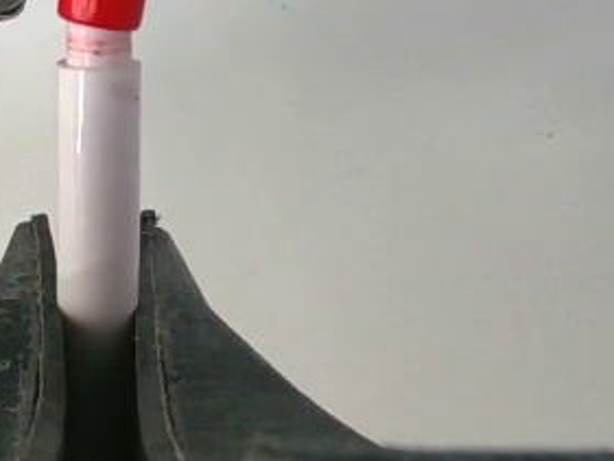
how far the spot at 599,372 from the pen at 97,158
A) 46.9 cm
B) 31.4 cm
B)
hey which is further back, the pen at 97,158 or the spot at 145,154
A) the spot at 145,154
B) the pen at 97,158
A)
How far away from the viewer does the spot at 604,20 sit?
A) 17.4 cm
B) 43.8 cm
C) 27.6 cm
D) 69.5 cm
B)
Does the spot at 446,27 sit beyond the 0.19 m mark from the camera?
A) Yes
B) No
A)
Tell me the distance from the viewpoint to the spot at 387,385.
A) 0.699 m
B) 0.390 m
B)
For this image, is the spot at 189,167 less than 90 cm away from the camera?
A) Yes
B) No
A)
